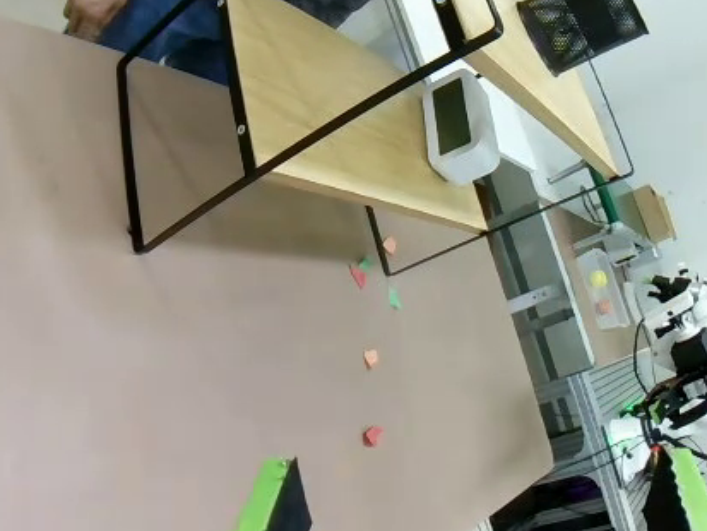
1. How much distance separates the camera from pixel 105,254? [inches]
19.9 inches
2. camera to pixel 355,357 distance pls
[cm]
72.8 centimetres
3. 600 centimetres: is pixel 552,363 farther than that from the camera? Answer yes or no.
no
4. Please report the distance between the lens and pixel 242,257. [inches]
25.2 inches
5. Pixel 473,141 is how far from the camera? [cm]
65.8 centimetres
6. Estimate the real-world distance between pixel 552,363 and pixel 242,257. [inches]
87.1 inches
